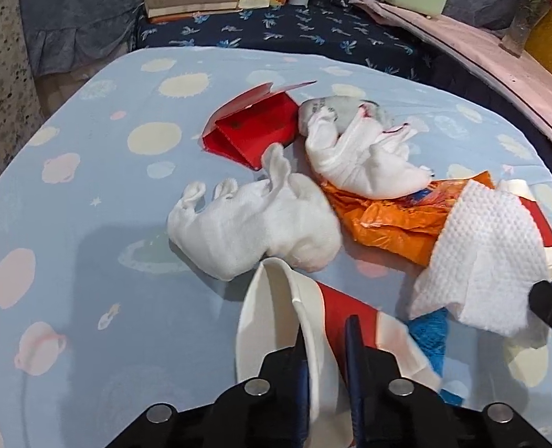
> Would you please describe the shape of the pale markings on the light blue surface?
Round dots
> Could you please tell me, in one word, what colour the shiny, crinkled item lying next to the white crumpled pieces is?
Orange
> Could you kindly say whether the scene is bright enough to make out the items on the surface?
Yes, the scene is lit well enough for the items to be seen clearly.
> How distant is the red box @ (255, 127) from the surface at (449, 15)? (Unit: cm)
Roughly 117 cm.
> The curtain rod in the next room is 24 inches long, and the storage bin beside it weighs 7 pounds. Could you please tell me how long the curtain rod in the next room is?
24 inches
